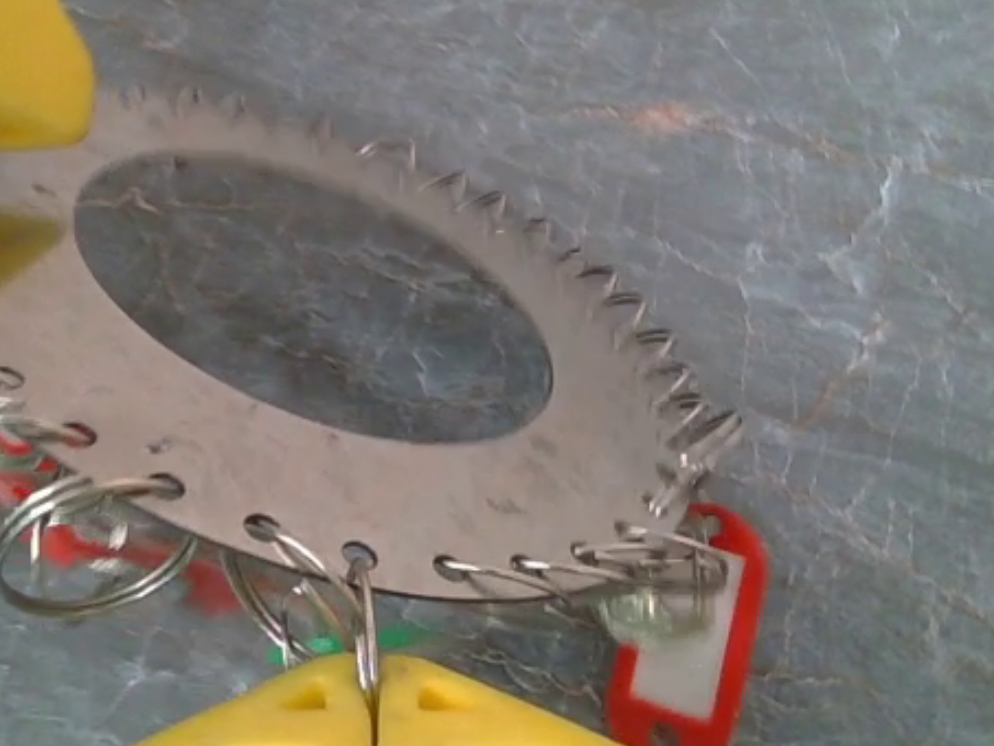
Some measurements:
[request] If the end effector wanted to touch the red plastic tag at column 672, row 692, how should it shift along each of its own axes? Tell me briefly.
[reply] It's 4.7cm right, 3.6cm down and 3.5cm forward.
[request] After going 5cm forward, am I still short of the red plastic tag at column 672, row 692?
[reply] no
